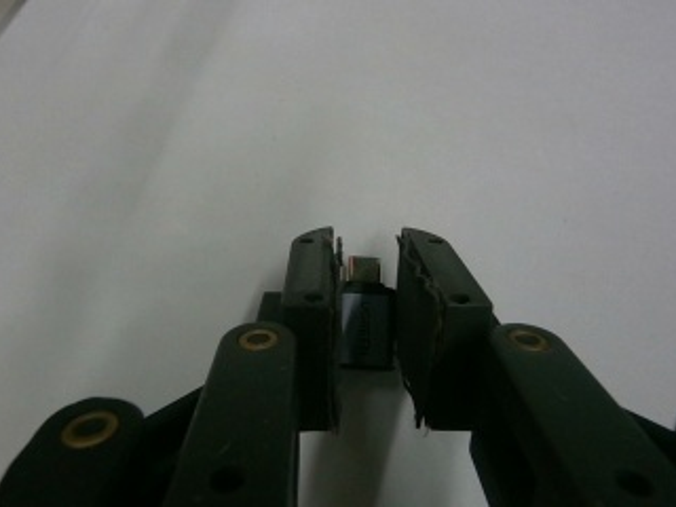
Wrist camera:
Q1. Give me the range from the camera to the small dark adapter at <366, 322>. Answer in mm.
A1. approx. 90 mm

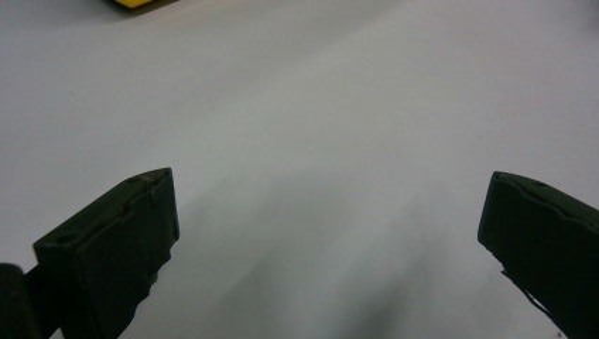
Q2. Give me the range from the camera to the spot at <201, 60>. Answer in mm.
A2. approx. 196 mm

